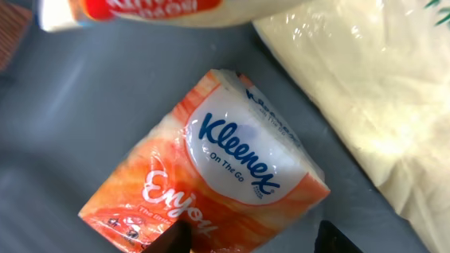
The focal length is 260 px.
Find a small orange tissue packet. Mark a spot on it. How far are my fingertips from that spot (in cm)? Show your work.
Where the fingertips would meet: pixel (246, 235), depth: about 9.5 cm
Small orange tissue packet: pixel (219, 172), depth: about 7.4 cm
Forward = object depth - fingertip depth = 7.4 - 9.5 = -2.1 cm
Right of the fingertips: about -0.8 cm
Down from the fingertips: about -2.6 cm
Straight-line distance = sqrt(forward^2 + right^2 + down^2) = sqrt((-2.1)^2 + (-0.8)^2 + (-2.6)^2) = 3.4 cm
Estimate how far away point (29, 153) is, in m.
0.118
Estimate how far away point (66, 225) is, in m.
0.126
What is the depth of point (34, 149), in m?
0.117
